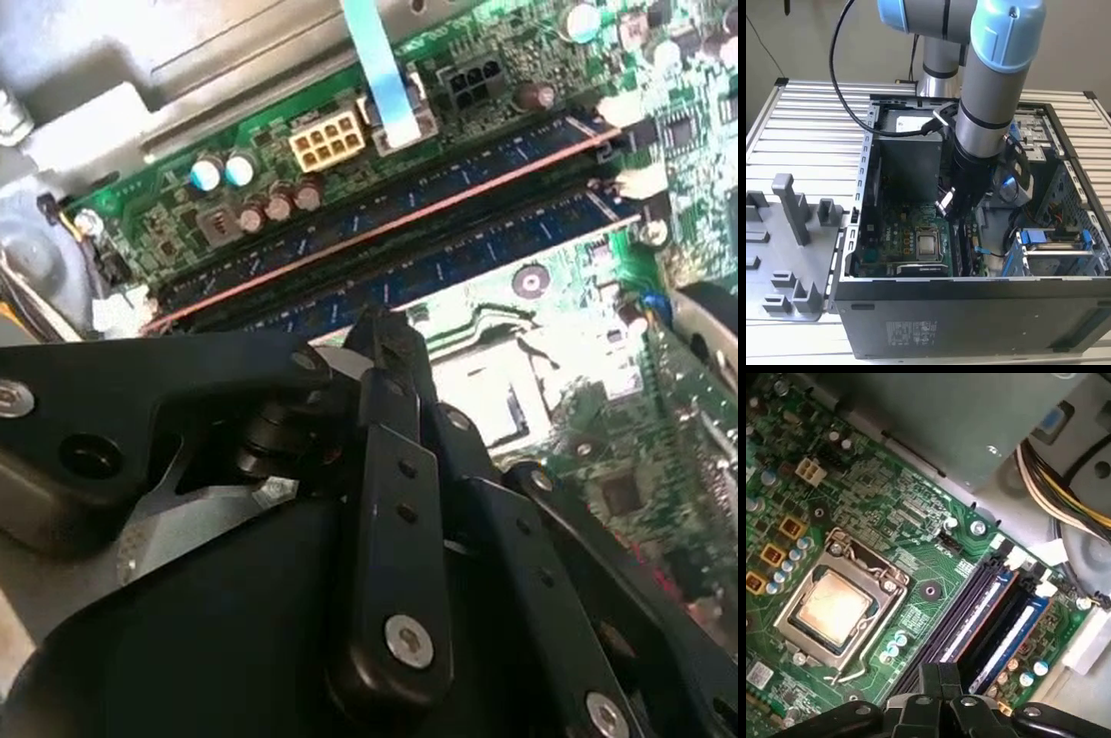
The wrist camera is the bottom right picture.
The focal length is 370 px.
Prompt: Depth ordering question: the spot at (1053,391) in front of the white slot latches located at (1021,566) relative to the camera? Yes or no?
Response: Yes.

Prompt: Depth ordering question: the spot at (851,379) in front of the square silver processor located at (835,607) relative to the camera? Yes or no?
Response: Yes.

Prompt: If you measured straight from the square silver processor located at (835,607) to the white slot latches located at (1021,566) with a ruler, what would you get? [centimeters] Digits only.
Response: 10.1

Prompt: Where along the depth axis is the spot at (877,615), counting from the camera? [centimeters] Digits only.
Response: 20.1

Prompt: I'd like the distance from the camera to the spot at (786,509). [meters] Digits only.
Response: 0.203

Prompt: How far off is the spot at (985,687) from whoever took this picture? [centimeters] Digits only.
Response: 18.6

